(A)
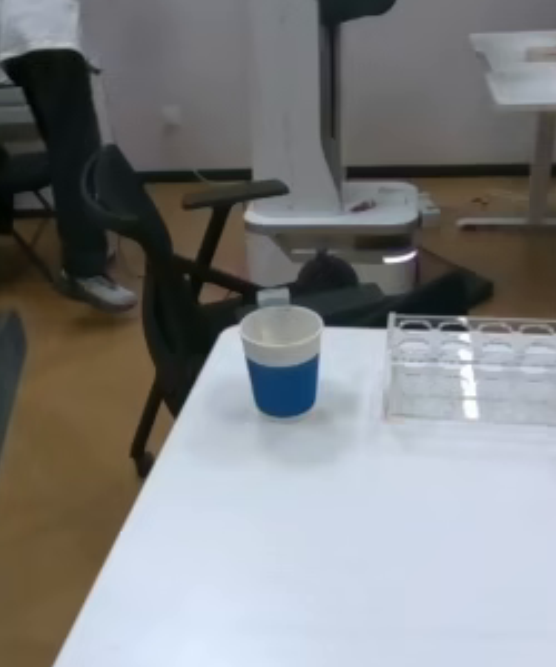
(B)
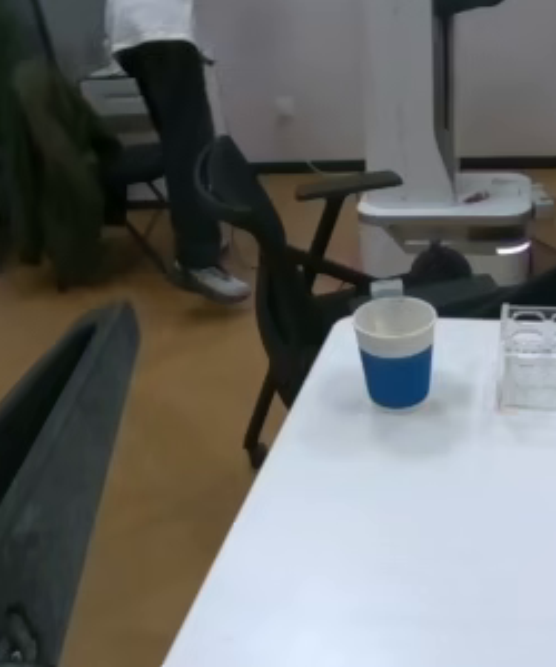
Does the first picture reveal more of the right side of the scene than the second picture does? Yes
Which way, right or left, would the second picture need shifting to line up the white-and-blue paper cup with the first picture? Left
